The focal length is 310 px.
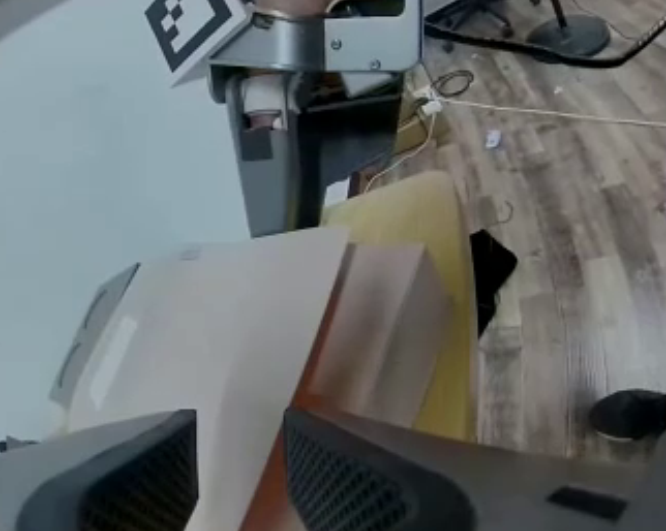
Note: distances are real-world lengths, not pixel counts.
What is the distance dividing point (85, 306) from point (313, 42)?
1.951ft

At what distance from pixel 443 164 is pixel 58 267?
1.376m

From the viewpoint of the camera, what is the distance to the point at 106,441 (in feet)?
0.200

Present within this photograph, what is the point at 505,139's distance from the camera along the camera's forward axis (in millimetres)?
1181

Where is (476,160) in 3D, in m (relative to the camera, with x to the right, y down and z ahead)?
(0.580, -0.405, 1.216)

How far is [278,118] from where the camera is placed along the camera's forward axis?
0.166 meters

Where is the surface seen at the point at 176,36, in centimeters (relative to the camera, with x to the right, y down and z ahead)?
(-8.2, -13.6, 14.0)

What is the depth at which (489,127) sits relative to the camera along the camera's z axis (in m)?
1.259

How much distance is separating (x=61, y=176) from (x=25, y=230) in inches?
5.41

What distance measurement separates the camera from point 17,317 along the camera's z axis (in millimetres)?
357

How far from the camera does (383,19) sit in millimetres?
141

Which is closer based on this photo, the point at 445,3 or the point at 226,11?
the point at 226,11

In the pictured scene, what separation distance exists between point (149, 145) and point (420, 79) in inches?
59.26

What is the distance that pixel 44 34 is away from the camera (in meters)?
0.420

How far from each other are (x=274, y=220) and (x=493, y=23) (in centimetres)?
229.5

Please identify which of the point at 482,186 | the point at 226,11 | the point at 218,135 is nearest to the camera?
the point at 226,11

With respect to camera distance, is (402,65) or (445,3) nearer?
(402,65)

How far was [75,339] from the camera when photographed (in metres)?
0.425

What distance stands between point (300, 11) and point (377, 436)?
0.191 meters

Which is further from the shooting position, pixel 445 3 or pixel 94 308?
pixel 445 3

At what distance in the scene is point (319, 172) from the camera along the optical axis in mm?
221

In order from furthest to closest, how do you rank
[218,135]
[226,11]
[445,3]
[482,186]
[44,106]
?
[445,3] → [482,186] → [218,135] → [44,106] → [226,11]

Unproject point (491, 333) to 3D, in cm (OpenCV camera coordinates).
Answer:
(44.5, 18.6, 86.8)
